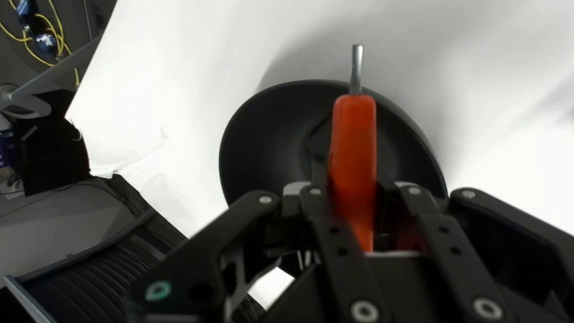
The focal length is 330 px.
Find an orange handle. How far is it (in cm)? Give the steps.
Location: (351, 166)
Edge pixels: (328, 172), (376, 172)
Size in pixels = 376 - 328 = 48 px
Real size: about 2.1 cm
Distance from the camera = focal length * real size / size in pixels = 330 * 2.1 / 48 = 14.4 cm
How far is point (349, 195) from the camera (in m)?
0.144
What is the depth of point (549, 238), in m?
0.099
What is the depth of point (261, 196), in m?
0.127
